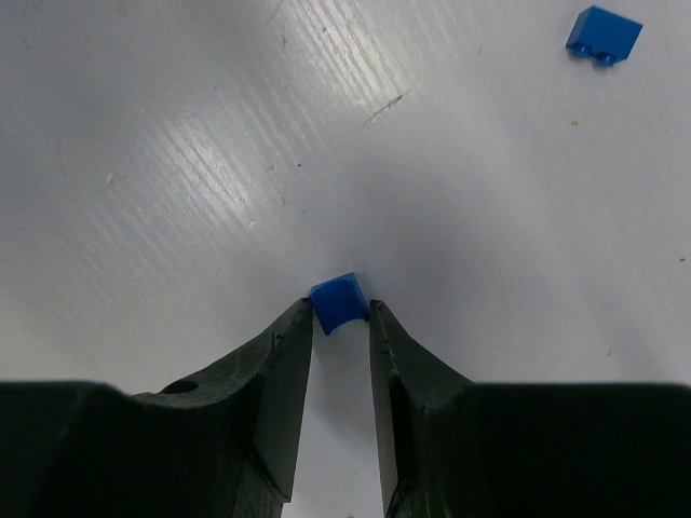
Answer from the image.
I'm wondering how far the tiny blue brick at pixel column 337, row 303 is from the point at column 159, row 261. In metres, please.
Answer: 0.063 m.
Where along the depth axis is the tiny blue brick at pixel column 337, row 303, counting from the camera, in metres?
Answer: 0.143 m.
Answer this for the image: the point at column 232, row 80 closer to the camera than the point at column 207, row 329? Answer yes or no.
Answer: Yes.
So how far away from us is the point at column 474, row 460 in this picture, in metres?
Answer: 0.033 m.
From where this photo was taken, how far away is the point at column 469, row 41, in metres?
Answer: 0.125 m.
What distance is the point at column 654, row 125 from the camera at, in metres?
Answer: 0.129 m.
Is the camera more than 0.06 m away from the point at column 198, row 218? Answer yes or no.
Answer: Yes.
